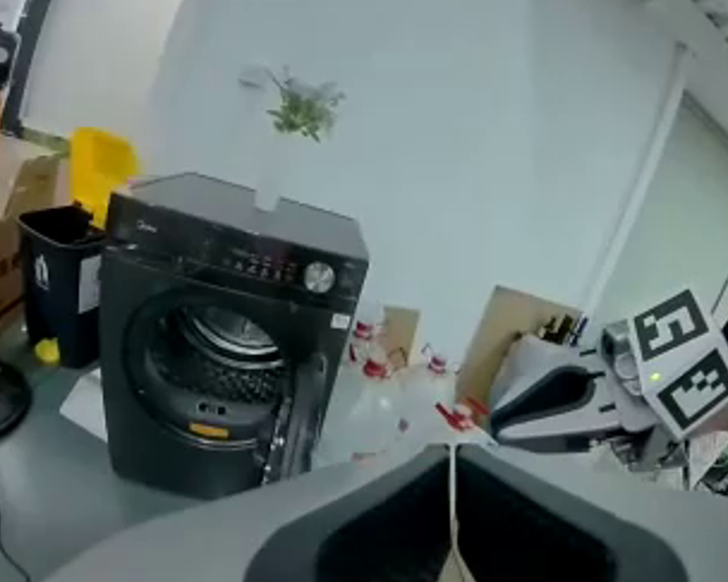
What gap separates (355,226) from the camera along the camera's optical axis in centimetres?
115.0

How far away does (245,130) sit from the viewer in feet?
4.439

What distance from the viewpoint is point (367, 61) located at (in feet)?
4.221

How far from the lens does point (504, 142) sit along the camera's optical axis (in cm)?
144.6

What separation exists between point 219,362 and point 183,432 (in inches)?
9.82

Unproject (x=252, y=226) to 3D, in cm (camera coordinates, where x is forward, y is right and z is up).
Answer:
(80.0, -24.7, 14.0)

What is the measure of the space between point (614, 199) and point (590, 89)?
611 mm

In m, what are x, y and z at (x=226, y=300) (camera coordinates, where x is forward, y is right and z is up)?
(0.801, -0.302, -0.022)

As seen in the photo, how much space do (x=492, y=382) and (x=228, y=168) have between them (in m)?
1.654

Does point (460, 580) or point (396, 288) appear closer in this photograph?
point (460, 580)

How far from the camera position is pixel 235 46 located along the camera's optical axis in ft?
4.059

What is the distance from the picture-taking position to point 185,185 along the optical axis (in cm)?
95.8

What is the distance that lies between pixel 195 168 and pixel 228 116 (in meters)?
0.242

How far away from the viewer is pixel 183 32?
1197 millimetres

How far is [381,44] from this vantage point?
1.265m

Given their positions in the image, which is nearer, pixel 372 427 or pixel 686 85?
pixel 372 427

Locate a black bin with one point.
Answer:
(58,286)

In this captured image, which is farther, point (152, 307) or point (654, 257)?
point (654, 257)
